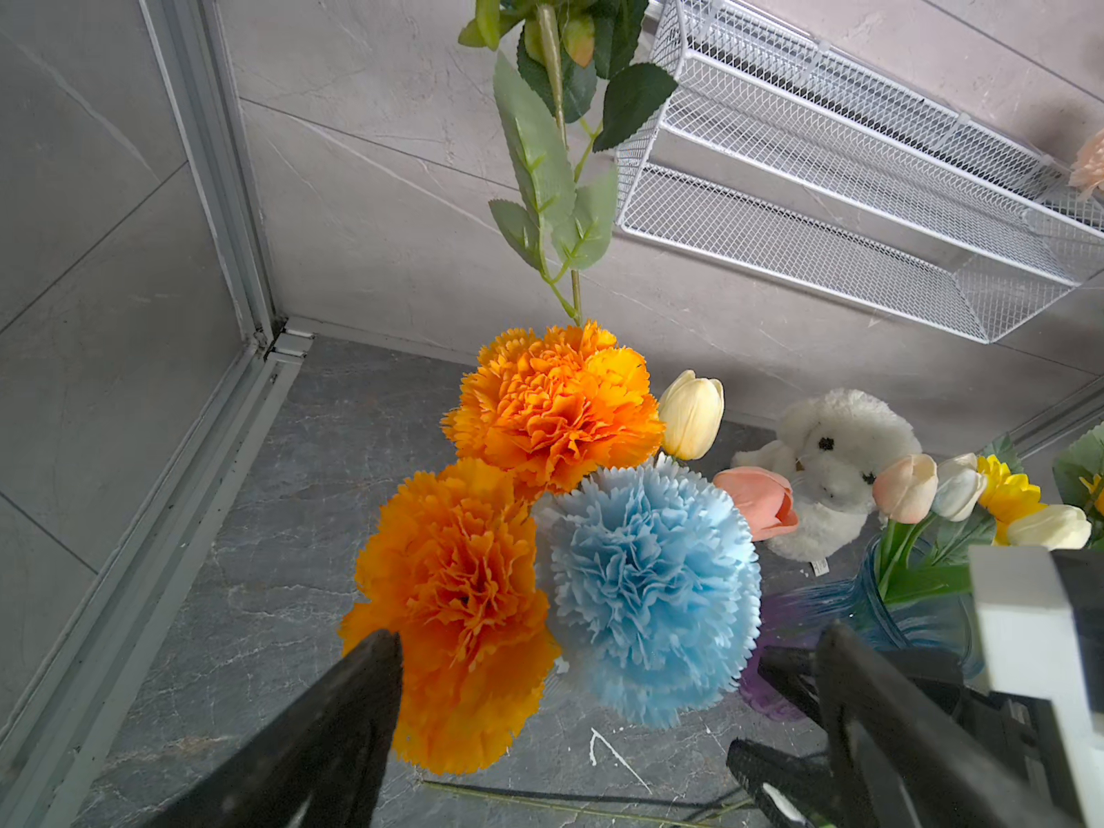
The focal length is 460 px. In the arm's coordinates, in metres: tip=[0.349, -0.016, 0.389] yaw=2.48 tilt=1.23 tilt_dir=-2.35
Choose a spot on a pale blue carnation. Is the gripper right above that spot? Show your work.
Pale blue carnation: pixel (651, 596)
Going straight down, the gripper lands at: (449, 800)
Error right in the picture ≈ 0.020 m
Error up in the picture ≈ 0.022 m
Picture right, in the arm's axes = (cos(yaw), sin(yaw)) = (cos(2.48), sin(2.48)) = (-0.789, 0.614)
Picture up, in the arm's axes = (-sin(yaw), cos(yaw)) = (-0.614, -0.789)
Move = error right · picture right + error up · picture up = 0.020 · (-0.789, 0.614) + 0.022 · (-0.614, -0.789) = (-0.029, -0.005) m
New position = tip + move = (0.349, -0.016) + (-0.029, -0.005) = (0.320, -0.021) m
Length of the move = √((-0.029)² + (-0.005)²) = 0.029 m
Lined up (within 0.02 m)? 0.029 ≥ 0.02, so no
